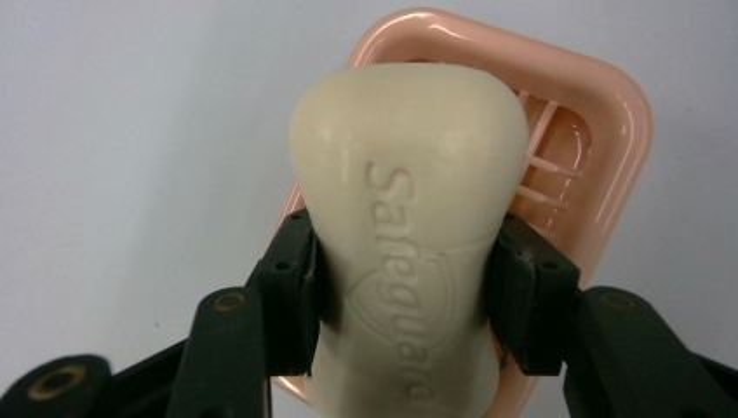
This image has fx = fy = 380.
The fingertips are 1.1 inches off the work surface.
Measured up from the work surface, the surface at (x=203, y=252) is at 0.0 inches.
